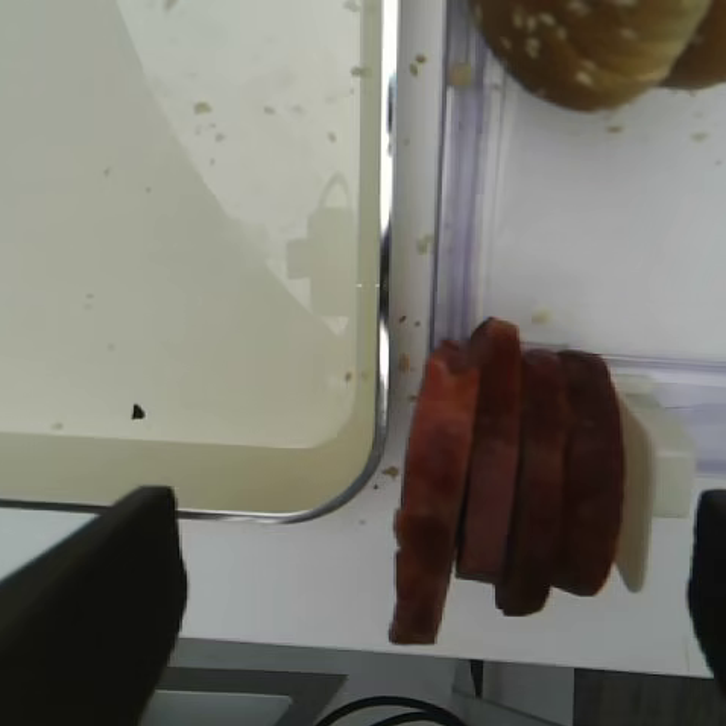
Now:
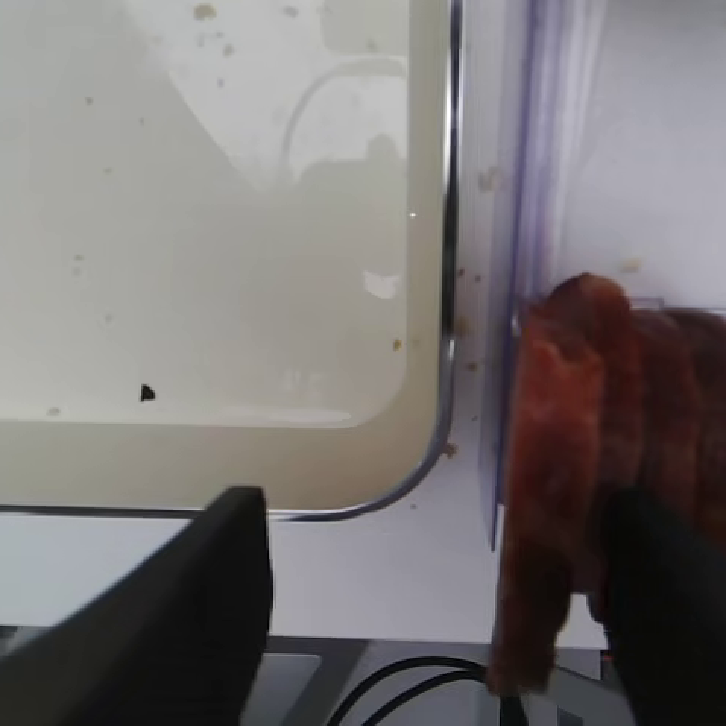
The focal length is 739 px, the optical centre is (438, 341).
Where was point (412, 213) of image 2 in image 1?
[362, 268]
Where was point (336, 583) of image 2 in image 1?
[291, 592]
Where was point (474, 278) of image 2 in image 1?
[414, 324]
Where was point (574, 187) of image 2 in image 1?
[494, 252]
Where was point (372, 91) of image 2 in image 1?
[332, 172]
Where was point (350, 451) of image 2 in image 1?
[305, 468]
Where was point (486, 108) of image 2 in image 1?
[423, 187]
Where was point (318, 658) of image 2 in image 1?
[288, 699]
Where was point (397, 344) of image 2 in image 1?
[348, 376]
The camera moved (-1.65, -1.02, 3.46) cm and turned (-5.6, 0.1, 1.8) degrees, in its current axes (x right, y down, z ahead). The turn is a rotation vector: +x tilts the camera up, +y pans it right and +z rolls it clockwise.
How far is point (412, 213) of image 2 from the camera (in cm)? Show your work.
Same point in image 1: (362, 268)
Lens distortion: small
Without the rotation = (362, 268) rotated by (5.6, -0.1, -1.8) degrees = (356, 197)
Disparity in x = 356 - 412 = -56 px
Pixels from centre = 356 - 438 = -82 px
Depth = (focal length * move right - pixels from centre * move ahead) / disparity = (739 * (-1.65) - (-82) * 3.46) / (-56) = (-1219.35 - (-283.72)) / (-56) = -935.63 / (-56) = 16.7 cm
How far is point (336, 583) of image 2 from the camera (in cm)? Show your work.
Same point in image 1: (291, 592)
Lens distortion: small
Without the rotation = (291, 592) rotated by (5.6, -0.1, -1.8) degrees = (300, 518)
Disparity in y = 518 - 583 = -65 px
Pixels from centre = 518 - 341 = 177 px
Depth = (focal length * move down - pixels from centre * move ahead) / disparity = (739 * (-1.02) - 177 * 3.46) / (-65) = (-753.78 - 612.42) / (-65) = -1366.2 / (-65) = 21.0 cm
